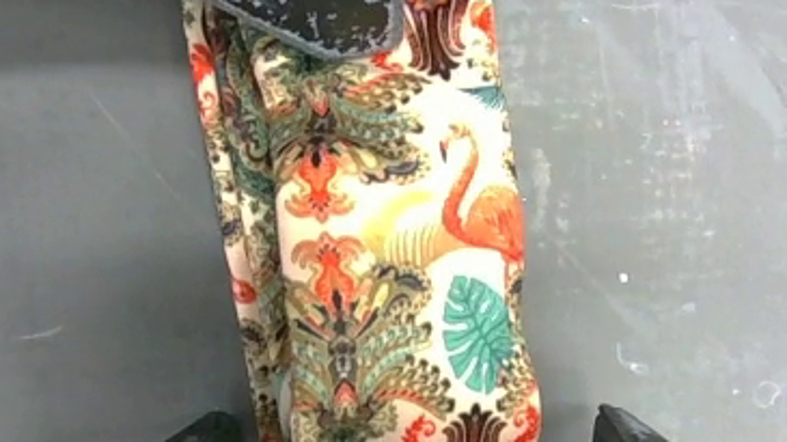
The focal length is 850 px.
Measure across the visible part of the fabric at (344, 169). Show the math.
Real size ≈ 4.7 cm
Edge pixels: (215, 180), (511, 157)
Size in pixels = sqrt((511 - 215)^2 + (180 - 157)^2) = 297 px
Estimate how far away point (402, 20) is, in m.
0.116
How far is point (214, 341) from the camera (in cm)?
14.7
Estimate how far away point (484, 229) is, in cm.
12.1
